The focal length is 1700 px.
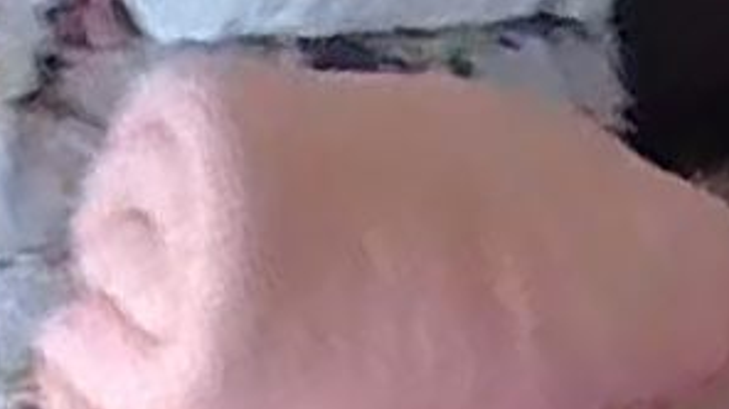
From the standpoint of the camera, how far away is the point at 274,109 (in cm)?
105.0

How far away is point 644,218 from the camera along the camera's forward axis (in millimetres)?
1181

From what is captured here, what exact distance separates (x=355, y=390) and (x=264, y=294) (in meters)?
0.087

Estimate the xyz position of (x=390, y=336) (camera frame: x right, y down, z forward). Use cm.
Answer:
(1.6, 8.3, 108.6)

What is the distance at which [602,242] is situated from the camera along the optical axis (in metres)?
1.146

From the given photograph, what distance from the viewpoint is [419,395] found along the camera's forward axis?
43.31 inches

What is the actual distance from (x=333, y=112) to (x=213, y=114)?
0.249 feet

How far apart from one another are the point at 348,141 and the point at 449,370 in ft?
0.535

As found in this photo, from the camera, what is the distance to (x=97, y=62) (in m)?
1.850

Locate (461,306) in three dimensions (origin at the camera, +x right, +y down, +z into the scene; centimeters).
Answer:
(6.2, 6.5, 109.1)

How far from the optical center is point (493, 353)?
110.1 centimetres

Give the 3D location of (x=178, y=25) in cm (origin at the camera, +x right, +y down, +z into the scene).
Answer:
(-20.8, -20.0, 189.3)

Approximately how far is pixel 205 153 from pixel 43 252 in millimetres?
592

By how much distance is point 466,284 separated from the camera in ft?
3.572

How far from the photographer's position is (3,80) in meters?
1.822

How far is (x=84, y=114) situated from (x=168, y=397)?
0.755 m

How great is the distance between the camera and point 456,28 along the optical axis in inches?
74.70
